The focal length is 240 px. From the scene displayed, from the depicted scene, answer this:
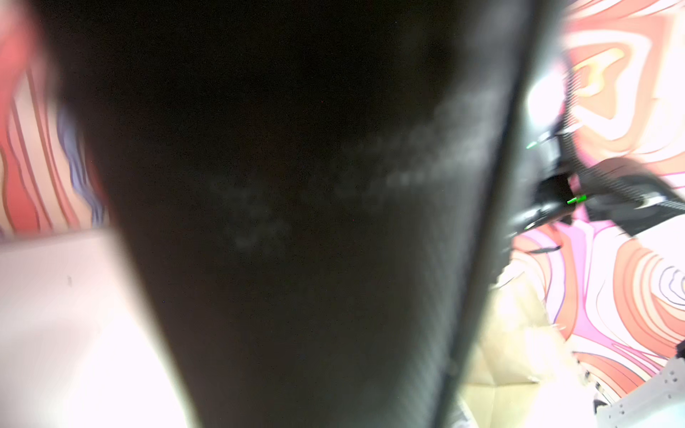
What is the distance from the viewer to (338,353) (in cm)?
9.1

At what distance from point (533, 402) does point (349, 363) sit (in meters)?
0.43

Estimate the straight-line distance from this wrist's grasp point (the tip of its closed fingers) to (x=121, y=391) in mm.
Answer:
447

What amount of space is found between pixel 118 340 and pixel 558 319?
1065 millimetres

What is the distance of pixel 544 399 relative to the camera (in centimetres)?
34.4

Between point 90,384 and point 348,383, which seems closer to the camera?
point 348,383

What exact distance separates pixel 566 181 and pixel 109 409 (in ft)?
2.19

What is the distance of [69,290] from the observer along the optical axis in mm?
389

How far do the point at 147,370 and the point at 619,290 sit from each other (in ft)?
3.37

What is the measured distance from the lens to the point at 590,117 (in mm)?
599

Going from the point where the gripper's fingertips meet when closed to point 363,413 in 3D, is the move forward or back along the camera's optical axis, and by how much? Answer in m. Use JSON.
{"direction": "back", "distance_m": 0.037}

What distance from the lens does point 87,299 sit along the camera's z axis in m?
0.39

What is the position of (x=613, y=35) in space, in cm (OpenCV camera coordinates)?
(62.3, -37.8, 55.2)

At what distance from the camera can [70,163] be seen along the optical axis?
1.305ft

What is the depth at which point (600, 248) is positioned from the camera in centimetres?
62.0

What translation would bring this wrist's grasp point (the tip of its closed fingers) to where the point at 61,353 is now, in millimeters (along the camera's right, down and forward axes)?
(-406, 142, 248)

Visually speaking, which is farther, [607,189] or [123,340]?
[123,340]

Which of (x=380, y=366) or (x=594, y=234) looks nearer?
(x=380, y=366)

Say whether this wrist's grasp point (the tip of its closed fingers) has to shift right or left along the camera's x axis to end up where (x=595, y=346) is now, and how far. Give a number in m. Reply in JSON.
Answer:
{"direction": "right", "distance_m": 0.696}

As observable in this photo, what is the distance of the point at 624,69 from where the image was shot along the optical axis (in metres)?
0.55

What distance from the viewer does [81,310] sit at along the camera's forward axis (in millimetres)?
379

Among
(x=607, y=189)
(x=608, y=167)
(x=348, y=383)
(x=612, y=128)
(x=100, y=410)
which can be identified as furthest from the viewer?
(x=612, y=128)

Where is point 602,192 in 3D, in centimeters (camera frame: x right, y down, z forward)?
(29.8, -1.9, 27.5)

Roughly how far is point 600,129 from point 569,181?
478 millimetres

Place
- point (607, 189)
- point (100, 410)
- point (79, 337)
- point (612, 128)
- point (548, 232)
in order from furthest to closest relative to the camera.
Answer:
point (548, 232) → point (612, 128) → point (79, 337) → point (100, 410) → point (607, 189)

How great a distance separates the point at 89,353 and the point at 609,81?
113.9 cm

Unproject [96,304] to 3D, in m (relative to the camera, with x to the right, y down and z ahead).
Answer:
(-0.404, 0.144, 0.390)
